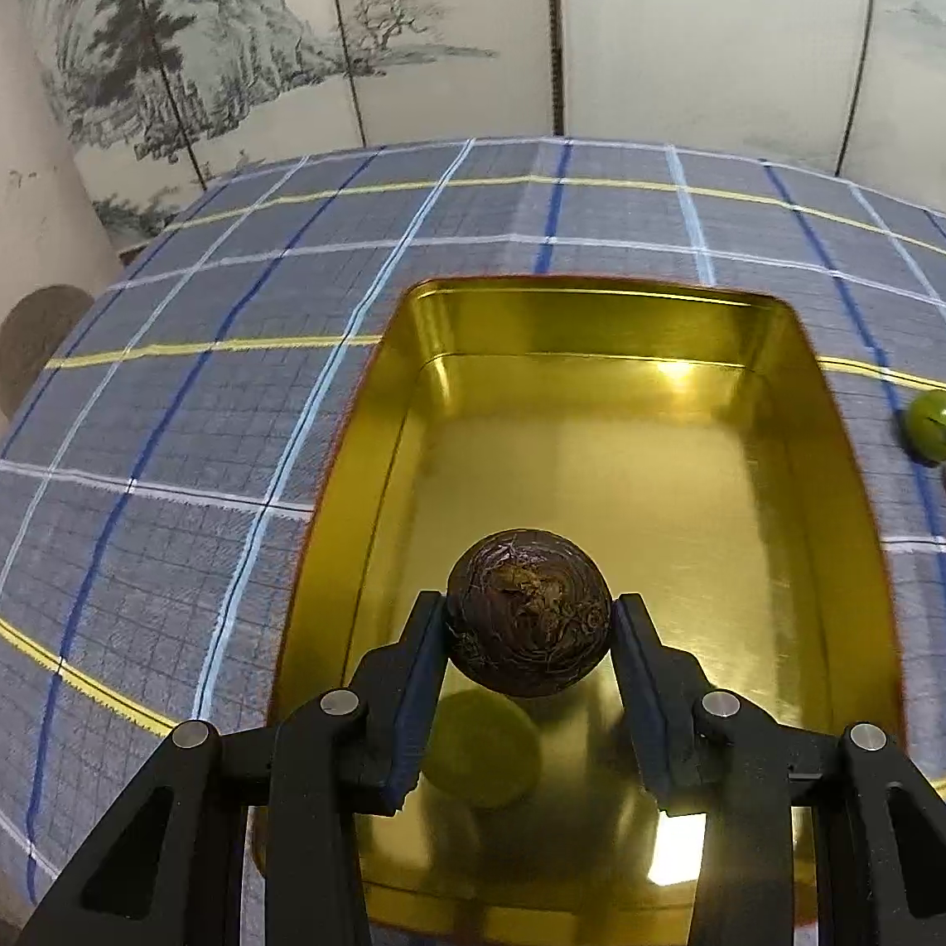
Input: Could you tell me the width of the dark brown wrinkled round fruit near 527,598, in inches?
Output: 1.4 inches.
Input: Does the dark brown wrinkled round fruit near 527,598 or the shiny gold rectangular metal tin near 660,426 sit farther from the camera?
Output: The shiny gold rectangular metal tin.
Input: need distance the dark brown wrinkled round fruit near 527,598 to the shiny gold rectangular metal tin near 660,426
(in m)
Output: 0.139 metres.
